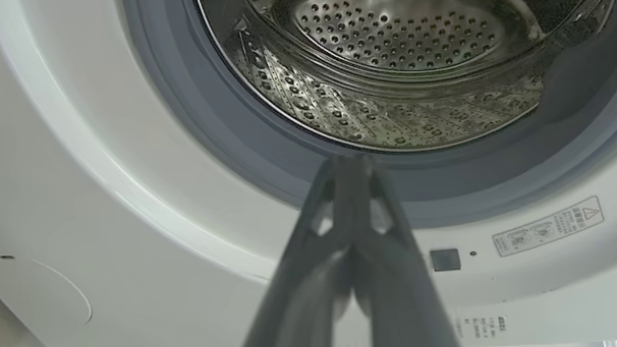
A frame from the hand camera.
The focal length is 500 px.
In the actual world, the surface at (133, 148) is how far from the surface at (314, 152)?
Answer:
Roughly 13.8 centimetres
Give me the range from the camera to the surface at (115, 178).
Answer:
Roughly 40.1 centimetres
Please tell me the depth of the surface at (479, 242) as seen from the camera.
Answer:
Roughly 38.4 centimetres
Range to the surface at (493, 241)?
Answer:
Roughly 38.0 centimetres
